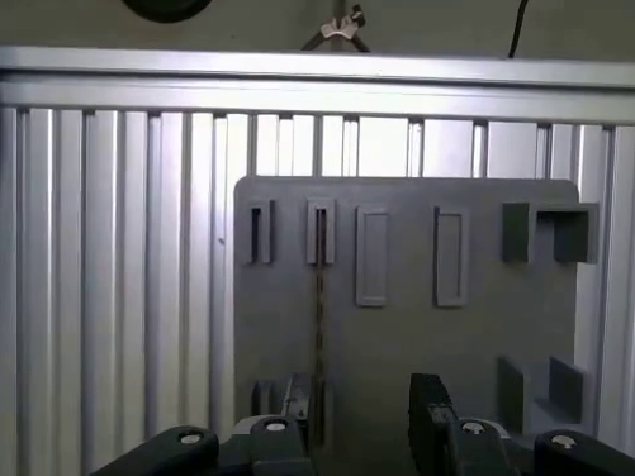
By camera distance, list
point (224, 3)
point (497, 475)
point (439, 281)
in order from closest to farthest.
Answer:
1. point (497, 475)
2. point (439, 281)
3. point (224, 3)

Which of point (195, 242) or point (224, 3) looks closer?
point (195, 242)

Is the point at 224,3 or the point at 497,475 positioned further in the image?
the point at 224,3

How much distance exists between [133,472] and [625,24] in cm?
130.1

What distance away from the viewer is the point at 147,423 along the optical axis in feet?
1.017

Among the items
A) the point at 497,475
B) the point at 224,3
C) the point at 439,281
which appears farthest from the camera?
the point at 224,3

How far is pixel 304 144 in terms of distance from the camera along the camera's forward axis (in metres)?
0.303

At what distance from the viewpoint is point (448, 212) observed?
0.950 feet

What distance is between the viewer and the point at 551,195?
11.72 inches

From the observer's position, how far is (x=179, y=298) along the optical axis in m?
0.307

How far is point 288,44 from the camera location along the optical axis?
1.080 m

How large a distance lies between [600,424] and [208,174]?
28.9cm

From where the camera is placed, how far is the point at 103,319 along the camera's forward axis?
0.307 meters

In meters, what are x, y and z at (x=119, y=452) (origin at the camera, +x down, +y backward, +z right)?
(0.130, -0.303, -0.120)

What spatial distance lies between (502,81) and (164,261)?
9.17 inches

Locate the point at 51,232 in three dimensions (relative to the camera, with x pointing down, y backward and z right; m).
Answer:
(-0.004, -0.305, -0.162)

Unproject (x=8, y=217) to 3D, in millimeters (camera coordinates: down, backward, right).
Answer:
(-13, -304, -188)

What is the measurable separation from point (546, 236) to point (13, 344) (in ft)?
1.090

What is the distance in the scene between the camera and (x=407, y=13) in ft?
3.520

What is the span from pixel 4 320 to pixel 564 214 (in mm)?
340

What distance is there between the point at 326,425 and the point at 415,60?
0.732 ft

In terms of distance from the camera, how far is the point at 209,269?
30.6 centimetres

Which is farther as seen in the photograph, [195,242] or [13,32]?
[13,32]
